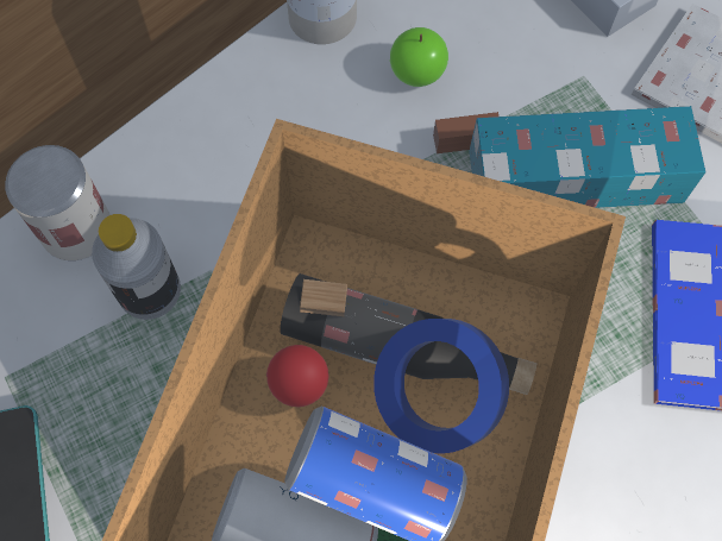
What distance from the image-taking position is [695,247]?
94.2 cm

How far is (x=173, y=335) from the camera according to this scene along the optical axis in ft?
3.010

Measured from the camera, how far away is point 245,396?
892 mm

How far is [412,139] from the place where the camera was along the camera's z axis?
100.2cm

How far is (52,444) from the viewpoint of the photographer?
876mm

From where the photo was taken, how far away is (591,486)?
866 millimetres

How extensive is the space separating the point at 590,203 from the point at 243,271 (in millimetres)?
364

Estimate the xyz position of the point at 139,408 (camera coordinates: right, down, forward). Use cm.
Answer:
(-20.8, 13.0, 89.0)

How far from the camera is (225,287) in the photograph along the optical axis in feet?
2.553

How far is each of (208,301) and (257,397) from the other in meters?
0.172

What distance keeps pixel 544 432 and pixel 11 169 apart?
0.528 meters

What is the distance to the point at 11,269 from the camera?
3.095 ft

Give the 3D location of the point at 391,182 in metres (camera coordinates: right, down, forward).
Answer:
(0.027, -0.077, 0.835)

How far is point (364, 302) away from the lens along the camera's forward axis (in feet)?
2.847

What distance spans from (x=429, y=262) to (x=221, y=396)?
24.2 cm

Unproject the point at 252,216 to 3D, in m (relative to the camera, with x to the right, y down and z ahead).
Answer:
(-0.091, -0.045, 0.799)
